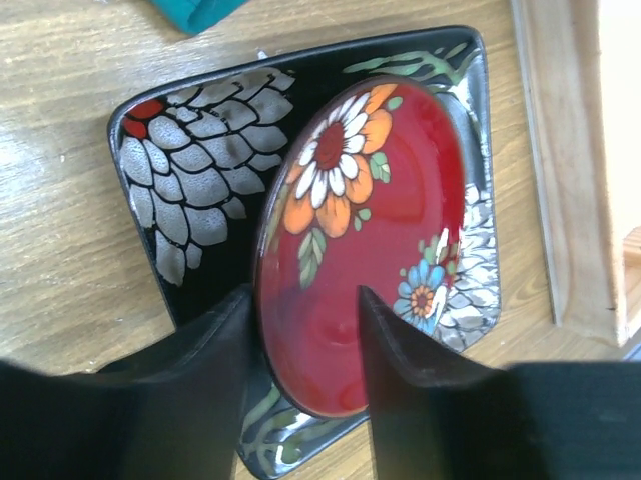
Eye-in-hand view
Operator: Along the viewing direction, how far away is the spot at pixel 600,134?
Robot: 24.8 centimetres
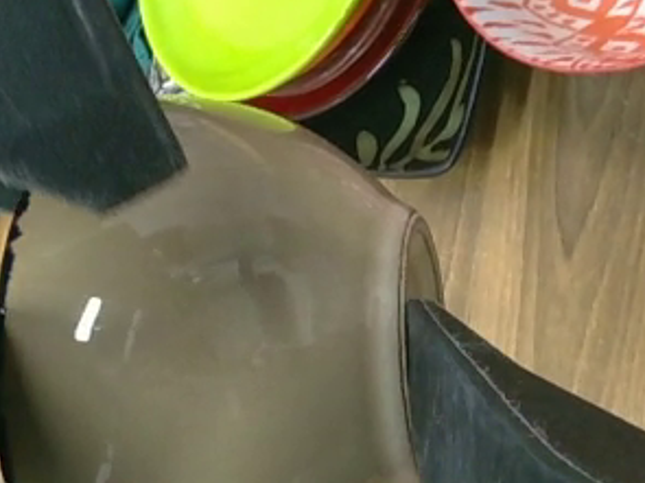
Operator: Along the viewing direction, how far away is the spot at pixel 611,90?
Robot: 29.3 centimetres
